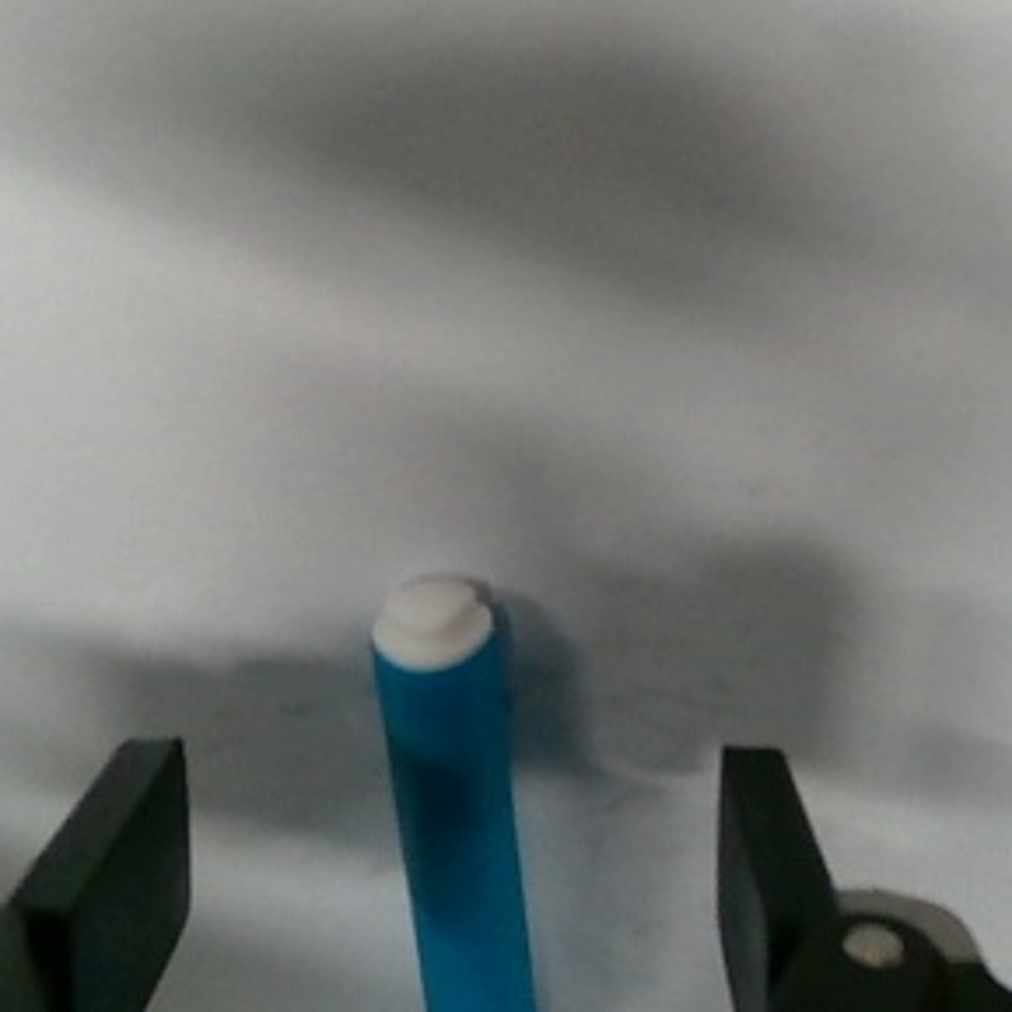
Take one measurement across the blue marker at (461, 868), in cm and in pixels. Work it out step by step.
Real span ~ 1.4 cm
Edges: (407, 873), (515, 864)
Span in pixels = sqrt((515 - 407)**2 + (873 - 864)**2) = 108 px
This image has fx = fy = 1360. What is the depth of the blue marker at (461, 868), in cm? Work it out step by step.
Depth = focal length * real span / span in pixels = 1360 * 1.4 / 108 = 17.6 cm
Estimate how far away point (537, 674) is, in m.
0.180
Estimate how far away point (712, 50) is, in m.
0.156
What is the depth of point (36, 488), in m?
0.175
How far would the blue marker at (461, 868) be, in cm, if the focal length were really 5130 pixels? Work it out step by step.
Depth = focal length * real span / span in pixels = 5130 * 1.4 / 108 = 66.5 cm
